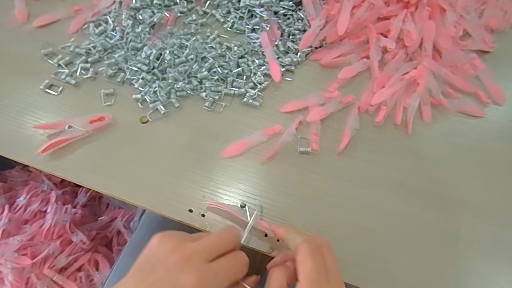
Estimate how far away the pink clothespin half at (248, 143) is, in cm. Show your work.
Opposite edges: (221, 155), (281, 125)
Physical span ≈ 8.0 cm
Span in the image = √((281 − 221)² + (155 − 125)²) = 67 px
Focal length ≈ 270 px
Depth = focal length × physical span ÷ span in the image = 270 × 8.0 ÷ 67 = 32.2 cm
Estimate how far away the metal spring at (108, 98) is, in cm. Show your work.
Opposite edges: (107, 88), (107, 105)
Physical span ≈ 2.1 cm
Span in the image = 105 − 88 = 17 px
Depth = focal length × physical span ÷ span in the image = 270 × 2.1 ÷ 17 = 33.4 cm
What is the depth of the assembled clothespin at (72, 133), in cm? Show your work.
Opposite edges: (34, 128), (110, 115)
Physical span ≈ 8.8 cm
Span in the image = √((110 − 34)² + (128 − 115)²) = 77 px
Depth = focal length × physical span ÷ span in the image = 270 × 8.8 ÷ 77 = 30.9 cm
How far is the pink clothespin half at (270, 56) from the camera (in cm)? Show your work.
Opposite edges: (262, 32), (279, 81)
Physical span ≈ 7.0 cm
Span in the image = √((279 − 262)² + (81 − 32)²) = 52 px
Depth = focal length × physical span ÷ span in the image = 270 × 7.0 ÷ 52 = 36.3 cm
